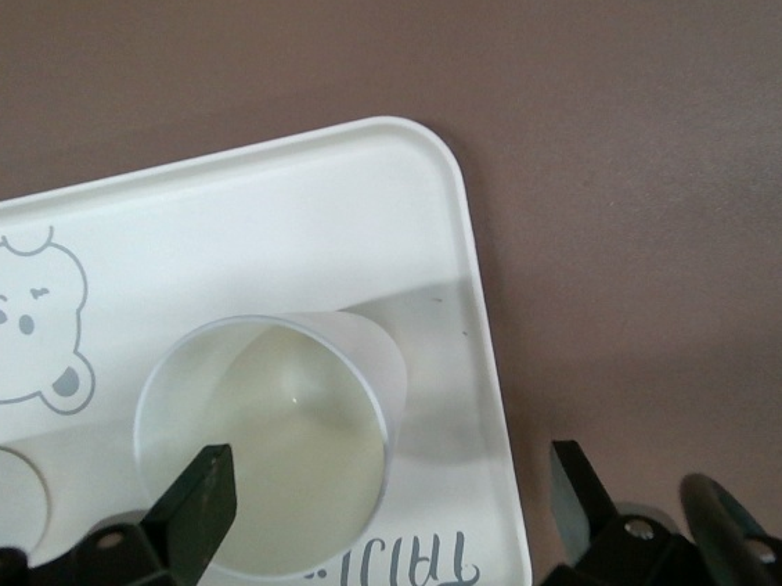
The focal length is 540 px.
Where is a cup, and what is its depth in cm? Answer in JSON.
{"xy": [302, 391], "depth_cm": 23.5}
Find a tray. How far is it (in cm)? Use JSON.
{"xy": [345, 218], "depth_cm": 22.9}
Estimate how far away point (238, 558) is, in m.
0.153
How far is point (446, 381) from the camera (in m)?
0.225
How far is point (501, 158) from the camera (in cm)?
22.1
